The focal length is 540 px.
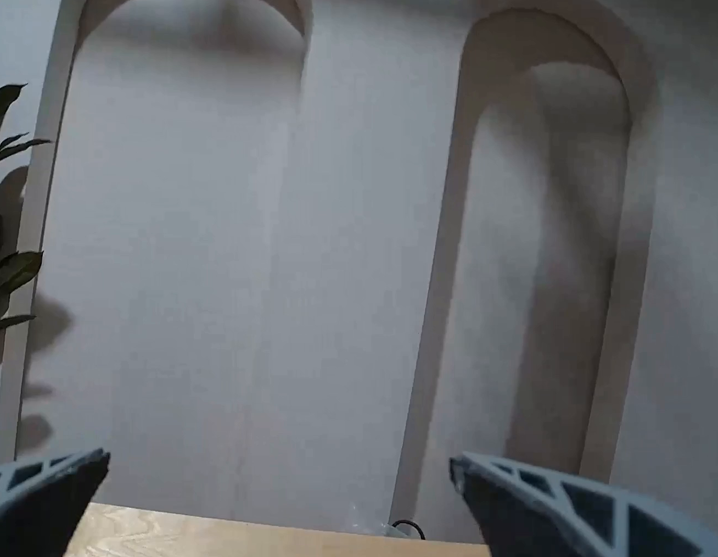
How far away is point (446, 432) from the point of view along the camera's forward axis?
2.034 metres

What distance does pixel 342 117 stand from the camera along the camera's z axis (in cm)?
175.7

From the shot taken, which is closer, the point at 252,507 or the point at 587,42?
the point at 252,507

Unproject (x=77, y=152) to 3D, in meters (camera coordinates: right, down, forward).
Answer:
(-0.973, -0.452, 1.744)

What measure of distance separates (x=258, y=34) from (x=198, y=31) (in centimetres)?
21.4

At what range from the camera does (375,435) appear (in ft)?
5.789

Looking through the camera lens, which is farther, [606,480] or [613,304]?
[613,304]

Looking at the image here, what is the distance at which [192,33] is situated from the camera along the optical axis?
6.034 feet

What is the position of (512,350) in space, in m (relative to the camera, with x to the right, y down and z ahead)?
(0.600, 0.275, 2.109)

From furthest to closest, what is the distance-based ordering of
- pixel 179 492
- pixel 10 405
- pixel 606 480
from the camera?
1. pixel 606 480
2. pixel 179 492
3. pixel 10 405

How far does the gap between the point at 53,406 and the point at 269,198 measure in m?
1.068

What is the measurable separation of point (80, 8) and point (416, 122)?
124.0 cm

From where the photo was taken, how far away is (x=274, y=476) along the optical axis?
168.7 centimetres

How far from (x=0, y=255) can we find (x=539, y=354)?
1959 mm

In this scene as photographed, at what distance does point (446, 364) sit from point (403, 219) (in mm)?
597

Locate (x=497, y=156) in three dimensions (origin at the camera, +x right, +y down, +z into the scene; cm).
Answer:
(53.7, -46.7, 211.1)

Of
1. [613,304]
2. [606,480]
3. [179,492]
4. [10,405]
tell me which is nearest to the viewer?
[10,405]

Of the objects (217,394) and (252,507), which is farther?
(217,394)

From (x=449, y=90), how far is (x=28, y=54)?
139.1 cm

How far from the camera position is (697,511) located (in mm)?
2065

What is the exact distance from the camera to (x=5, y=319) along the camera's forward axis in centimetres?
143.7

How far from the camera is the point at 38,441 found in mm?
1683

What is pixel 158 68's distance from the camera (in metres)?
1.810
